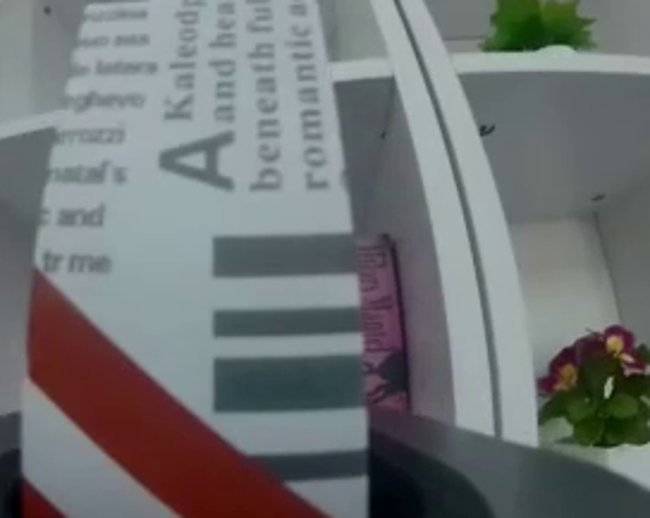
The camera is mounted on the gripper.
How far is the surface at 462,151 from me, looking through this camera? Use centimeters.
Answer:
17.0 cm.
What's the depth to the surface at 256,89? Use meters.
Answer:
0.067 m.
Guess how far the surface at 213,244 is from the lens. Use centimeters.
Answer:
5.9 cm.
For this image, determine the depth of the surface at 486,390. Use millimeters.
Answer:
139 mm.
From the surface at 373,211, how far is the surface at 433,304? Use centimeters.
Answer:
15.4 cm.
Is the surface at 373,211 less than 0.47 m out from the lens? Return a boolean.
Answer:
True
